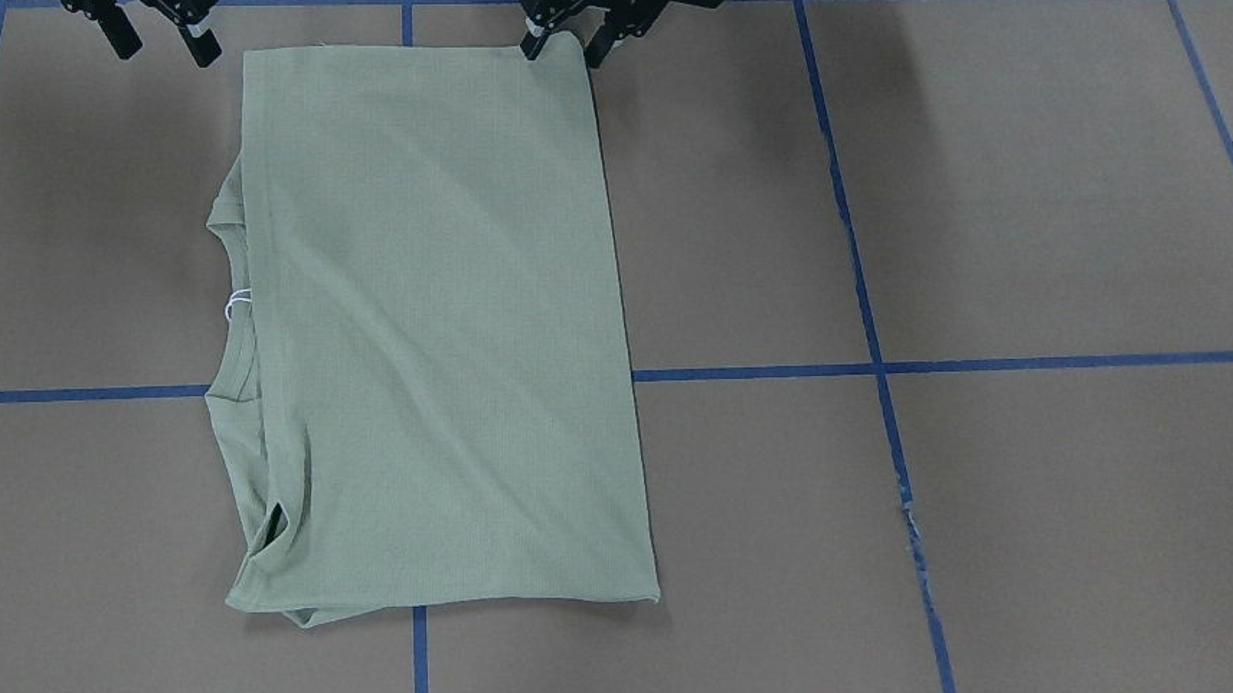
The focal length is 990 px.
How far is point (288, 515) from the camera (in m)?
0.770
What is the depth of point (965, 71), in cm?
99.5
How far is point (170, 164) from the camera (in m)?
0.910
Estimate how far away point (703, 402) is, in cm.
84.0
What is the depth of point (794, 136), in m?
0.956
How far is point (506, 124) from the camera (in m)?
0.922
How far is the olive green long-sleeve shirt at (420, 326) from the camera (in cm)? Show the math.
Physical span ≈ 35.0 cm
Edge pixels: (215, 341), (624, 310)
Apparent span = √((624 - 215)² + (341 - 310)²) = 410 px
Distance = focal length · physical span / apparent span = 990 · 35.0 / 410 = 84.5 cm
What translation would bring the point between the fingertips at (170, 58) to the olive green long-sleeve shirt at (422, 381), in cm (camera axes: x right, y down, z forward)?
19.5, 25.6, 3.0
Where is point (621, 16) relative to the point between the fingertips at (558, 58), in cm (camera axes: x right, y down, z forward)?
5.5, -3.0, -4.1
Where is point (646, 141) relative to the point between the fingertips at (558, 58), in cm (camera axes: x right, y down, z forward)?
8.3, 8.0, -0.7
